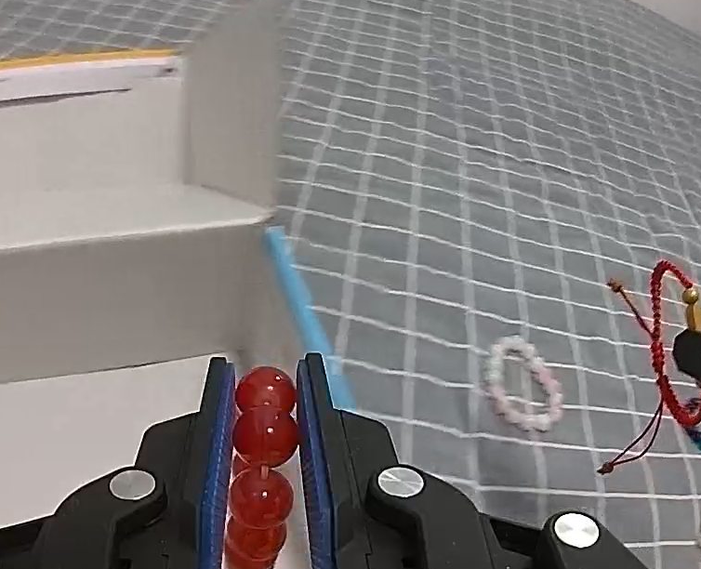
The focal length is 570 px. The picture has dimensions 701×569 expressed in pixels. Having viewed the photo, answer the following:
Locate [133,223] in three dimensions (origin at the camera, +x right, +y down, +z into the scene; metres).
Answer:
(-0.106, -0.030, 0.266)

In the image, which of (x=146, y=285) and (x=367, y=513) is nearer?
(x=367, y=513)

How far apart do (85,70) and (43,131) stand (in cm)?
6.3

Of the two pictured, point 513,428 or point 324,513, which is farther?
point 513,428

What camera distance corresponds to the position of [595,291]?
50.8cm

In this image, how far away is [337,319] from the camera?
411 mm

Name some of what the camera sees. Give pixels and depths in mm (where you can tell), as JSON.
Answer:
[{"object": "red bead bracelet", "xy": [265, 438]}, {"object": "grey checked bedspread", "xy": [454, 115], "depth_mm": 662}]

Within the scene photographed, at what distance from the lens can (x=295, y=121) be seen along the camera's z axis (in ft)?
1.903

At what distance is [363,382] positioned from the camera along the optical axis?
1.248 ft

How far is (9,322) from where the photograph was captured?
0.264 m

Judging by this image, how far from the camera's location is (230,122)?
34.9 centimetres

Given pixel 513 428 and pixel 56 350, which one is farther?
pixel 513 428

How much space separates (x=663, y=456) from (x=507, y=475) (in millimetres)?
150

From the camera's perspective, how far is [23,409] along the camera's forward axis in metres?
0.298

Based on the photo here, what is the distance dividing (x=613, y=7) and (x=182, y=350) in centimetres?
109.1

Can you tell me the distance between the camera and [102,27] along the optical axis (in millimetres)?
635

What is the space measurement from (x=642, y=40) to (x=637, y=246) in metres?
0.625

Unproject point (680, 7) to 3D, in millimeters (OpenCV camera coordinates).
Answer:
(774, -592, 1029)
